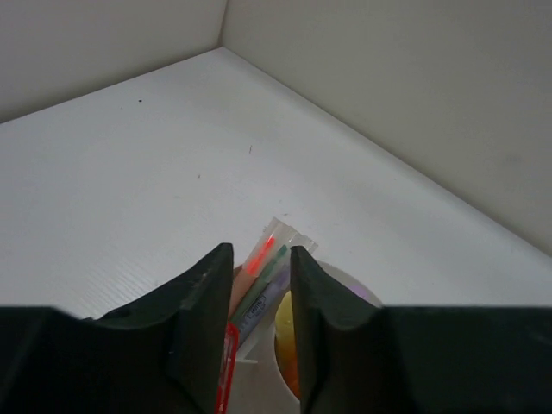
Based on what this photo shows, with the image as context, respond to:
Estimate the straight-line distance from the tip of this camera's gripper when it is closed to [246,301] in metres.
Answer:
0.068

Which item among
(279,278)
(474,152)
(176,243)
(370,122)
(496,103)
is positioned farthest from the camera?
(370,122)

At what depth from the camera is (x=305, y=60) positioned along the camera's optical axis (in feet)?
1.784

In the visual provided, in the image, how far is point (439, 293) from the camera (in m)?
0.385

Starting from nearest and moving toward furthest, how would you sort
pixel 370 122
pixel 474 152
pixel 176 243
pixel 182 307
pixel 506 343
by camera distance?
1. pixel 506 343
2. pixel 182 307
3. pixel 176 243
4. pixel 474 152
5. pixel 370 122

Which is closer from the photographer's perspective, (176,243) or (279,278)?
(279,278)

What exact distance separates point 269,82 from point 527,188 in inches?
16.80

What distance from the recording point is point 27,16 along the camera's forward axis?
32.7cm

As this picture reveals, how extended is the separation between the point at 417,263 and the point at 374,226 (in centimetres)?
6.6

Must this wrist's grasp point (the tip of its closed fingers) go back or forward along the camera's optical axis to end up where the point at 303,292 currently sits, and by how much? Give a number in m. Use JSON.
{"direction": "back", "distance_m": 0.057}

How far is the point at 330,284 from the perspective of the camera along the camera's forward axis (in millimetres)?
97

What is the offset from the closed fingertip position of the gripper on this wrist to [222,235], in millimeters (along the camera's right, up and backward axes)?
(-45, -7, -191)

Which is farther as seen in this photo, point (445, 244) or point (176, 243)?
point (445, 244)

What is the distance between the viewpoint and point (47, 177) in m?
0.319

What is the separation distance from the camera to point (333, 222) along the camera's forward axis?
40.4 cm

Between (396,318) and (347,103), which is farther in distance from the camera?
(347,103)

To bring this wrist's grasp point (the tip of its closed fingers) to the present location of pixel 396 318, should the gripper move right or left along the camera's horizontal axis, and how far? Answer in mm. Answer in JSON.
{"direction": "right", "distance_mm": 18}

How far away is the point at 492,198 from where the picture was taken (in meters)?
0.510

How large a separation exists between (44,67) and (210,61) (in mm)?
256

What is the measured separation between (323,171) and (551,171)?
0.308m

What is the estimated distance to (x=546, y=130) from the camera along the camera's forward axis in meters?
0.430

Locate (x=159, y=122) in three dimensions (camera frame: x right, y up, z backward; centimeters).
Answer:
(-14.2, 11.2, -42.0)

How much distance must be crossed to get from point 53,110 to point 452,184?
55.7 cm

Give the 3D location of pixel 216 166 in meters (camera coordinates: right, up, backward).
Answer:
(-0.067, 0.055, -0.402)

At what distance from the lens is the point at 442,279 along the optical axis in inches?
15.84

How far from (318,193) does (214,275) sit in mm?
337

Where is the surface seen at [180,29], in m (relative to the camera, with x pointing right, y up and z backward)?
(-0.143, 0.284, -0.520)
